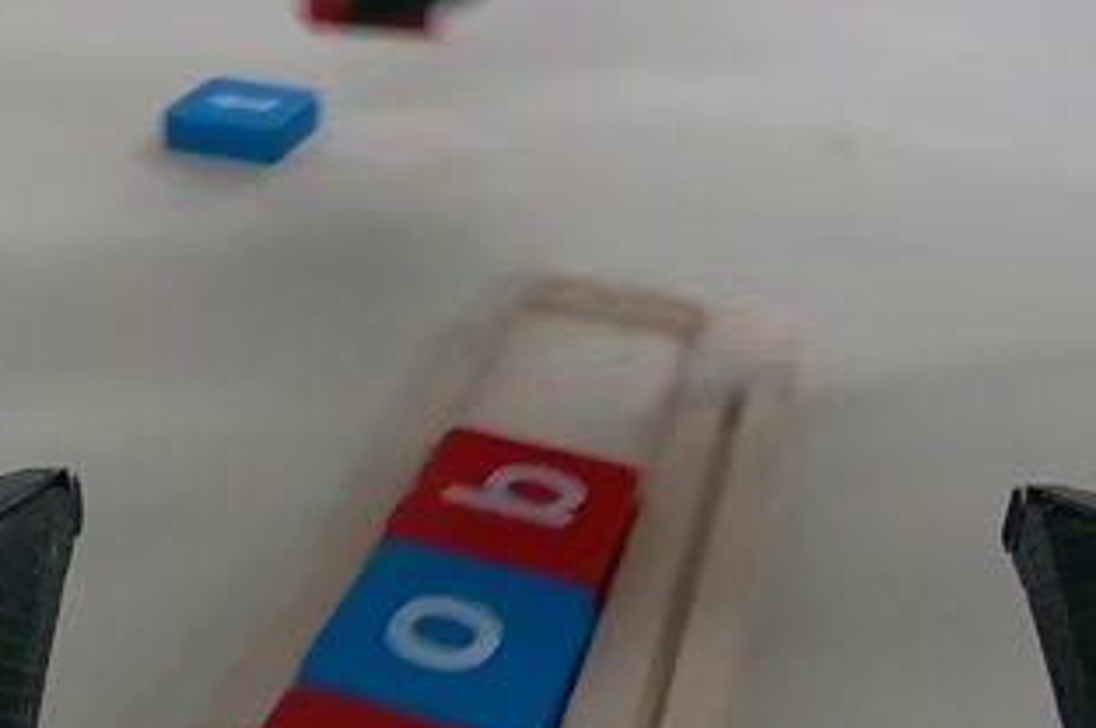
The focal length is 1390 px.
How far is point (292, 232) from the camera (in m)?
0.324
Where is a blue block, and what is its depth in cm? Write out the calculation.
Pixel: (246, 120)
Opposite edges: (162, 120), (320, 120)
Size in pixels = 320 − 162 = 158 px
Actual size ≈ 4.1 cm
Depth = focal length × actual size ÷ size in pixels = 1390 × 4.1 ÷ 158 = 36.1 cm
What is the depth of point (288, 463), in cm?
24.5
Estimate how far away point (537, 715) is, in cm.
17.6
